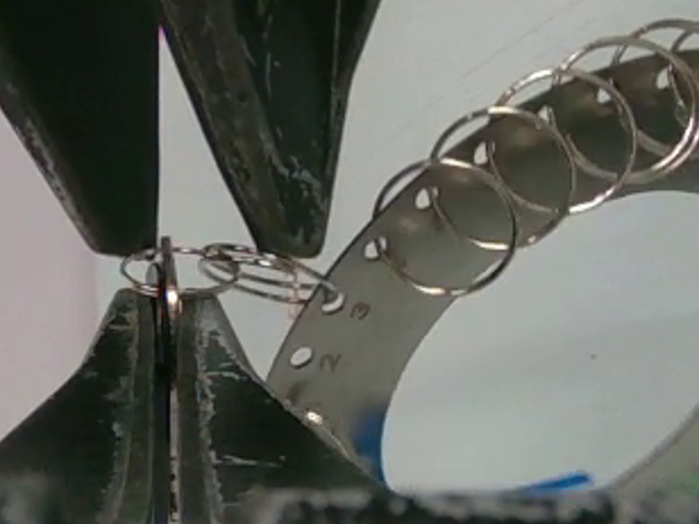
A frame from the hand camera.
### Compared to the point at (71, 173), how much farther from the lens is the point at (423, 26)?
38.3 centimetres

### What depth does the camera see the point at (350, 69) at?
15.1 centimetres

### Distance of the point at (400, 32) from the lens?
54.6 centimetres

### Which sits closer to the camera, the point at (382, 305) or the point at (268, 60), in this frame?
The point at (268, 60)

### Estimate the real-world distance between the point at (423, 26) and the point at (350, 69).
39.8 centimetres

